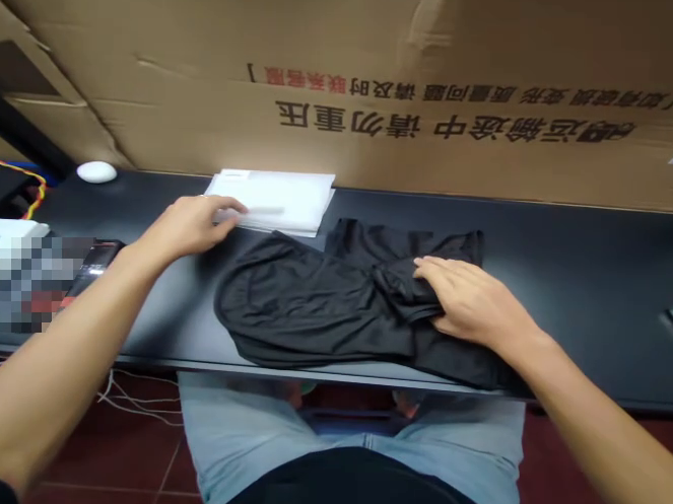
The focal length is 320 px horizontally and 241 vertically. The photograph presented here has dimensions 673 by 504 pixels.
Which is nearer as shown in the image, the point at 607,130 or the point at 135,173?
the point at 607,130

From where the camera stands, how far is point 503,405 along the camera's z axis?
47.2 cm

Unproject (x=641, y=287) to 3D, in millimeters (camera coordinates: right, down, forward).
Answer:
(556, 85, 558)

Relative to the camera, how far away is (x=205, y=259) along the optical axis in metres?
0.503

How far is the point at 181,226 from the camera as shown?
385 mm

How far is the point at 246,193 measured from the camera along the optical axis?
52.0cm

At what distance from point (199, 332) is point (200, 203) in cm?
22.5

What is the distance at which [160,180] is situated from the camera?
0.609 metres

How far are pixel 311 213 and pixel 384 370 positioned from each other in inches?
11.77

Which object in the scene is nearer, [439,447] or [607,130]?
[607,130]

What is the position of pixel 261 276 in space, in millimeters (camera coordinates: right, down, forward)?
(-97, 41, 435)

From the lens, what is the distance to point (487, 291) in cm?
34.0

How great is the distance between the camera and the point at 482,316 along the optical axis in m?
0.322

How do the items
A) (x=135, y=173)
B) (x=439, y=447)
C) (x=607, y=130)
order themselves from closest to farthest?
(x=607, y=130)
(x=439, y=447)
(x=135, y=173)

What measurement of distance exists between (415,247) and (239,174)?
33.0 cm

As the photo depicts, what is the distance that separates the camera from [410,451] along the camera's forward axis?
1.460 feet

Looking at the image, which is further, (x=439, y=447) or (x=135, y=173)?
(x=135, y=173)

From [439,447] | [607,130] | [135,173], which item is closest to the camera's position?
[607,130]

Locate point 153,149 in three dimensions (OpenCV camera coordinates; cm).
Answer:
(-29.7, -22.1, 54.3)

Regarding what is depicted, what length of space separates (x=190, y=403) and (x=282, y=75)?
60.6 cm

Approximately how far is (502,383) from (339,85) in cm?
48.1

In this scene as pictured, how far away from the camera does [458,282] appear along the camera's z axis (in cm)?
34.3

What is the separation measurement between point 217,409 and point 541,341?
449mm
